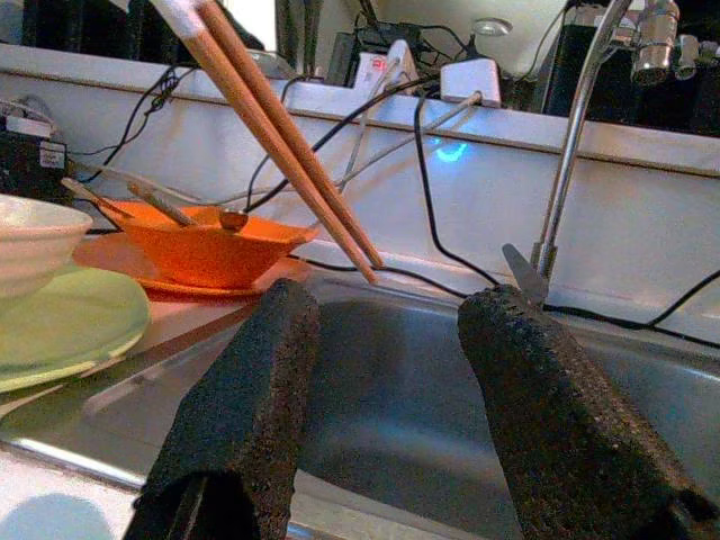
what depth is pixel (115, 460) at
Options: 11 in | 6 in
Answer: 6 in
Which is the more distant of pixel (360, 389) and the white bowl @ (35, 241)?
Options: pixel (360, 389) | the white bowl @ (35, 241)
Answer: pixel (360, 389)
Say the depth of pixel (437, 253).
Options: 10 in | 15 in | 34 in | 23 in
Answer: 23 in
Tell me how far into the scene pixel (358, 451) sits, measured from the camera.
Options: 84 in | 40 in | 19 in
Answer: 19 in
